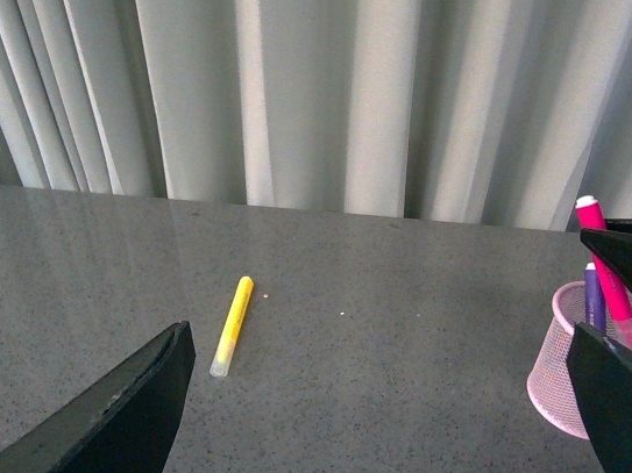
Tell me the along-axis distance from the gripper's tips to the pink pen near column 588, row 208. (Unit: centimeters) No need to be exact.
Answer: ~21 cm
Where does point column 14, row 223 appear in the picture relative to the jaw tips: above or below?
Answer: above
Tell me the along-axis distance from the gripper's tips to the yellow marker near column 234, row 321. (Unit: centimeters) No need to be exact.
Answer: ~28 cm
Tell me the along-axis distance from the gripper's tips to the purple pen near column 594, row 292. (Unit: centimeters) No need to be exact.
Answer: ~22 cm
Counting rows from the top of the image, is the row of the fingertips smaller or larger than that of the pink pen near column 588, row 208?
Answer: larger
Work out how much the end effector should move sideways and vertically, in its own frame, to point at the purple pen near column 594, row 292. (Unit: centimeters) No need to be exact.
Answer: right by 19 cm, then down by 14 cm
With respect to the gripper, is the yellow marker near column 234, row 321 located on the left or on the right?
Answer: left
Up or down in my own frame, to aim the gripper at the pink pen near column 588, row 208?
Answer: down
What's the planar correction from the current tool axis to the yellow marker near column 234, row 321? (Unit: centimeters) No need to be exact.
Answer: left by 10 cm, then down by 22 cm
